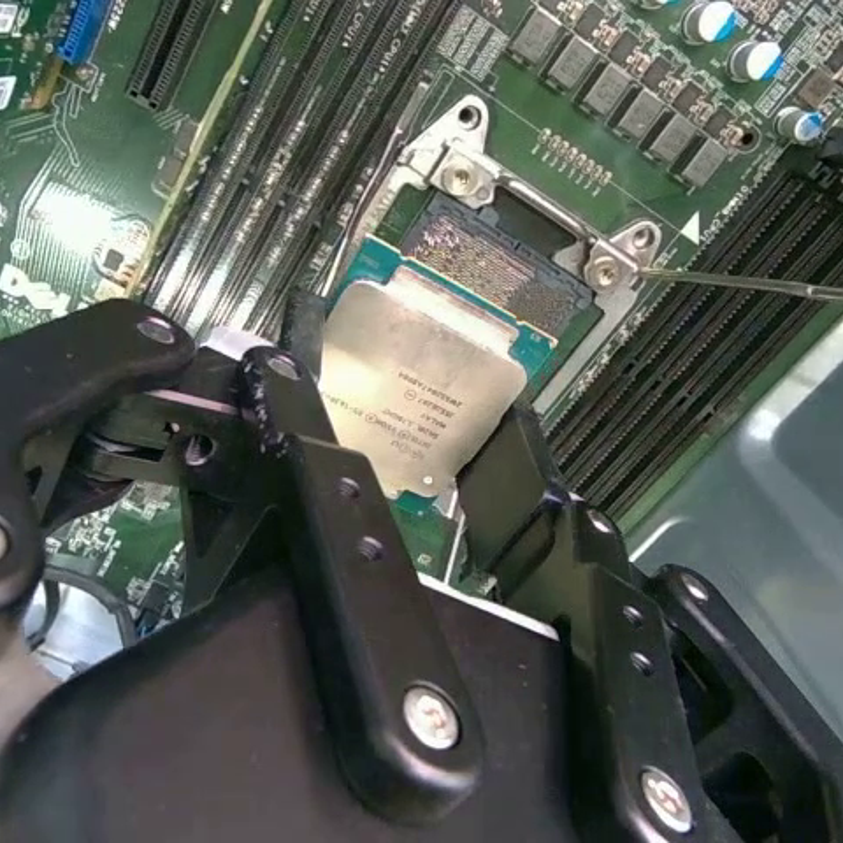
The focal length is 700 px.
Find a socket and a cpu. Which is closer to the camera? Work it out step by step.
Socket: at (501, 264), depth: about 18.4 cm
Cpu: at (415, 394), depth: about 14.4 cm
Compare the depths: 14.4 < 18.4
Closer: cpu
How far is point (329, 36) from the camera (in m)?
0.16
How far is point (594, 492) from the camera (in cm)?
22.1
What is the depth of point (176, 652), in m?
0.06
